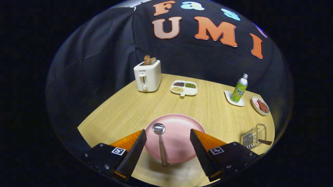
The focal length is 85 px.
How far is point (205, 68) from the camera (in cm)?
63.3
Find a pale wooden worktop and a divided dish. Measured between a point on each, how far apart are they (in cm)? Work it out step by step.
Pale wooden worktop: at (124, 111), depth ≈ 33.8 cm
Divided dish: at (184, 87), depth ≈ 49.4 cm
Difference in the image plane ≈ 31.8 cm
Depth difference = 49.4 - 33.8 = 15.6 cm
Straight-line distance = sqrt(difference in the image plane^2 + depth difference^2) = sqrt(31.8^2 + 15.6^2) = 35.4 cm
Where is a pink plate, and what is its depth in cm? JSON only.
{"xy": [182, 129], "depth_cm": 26.8}
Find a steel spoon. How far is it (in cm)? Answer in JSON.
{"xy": [160, 140], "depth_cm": 22.9}
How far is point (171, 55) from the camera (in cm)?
68.5
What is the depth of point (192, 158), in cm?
16.9
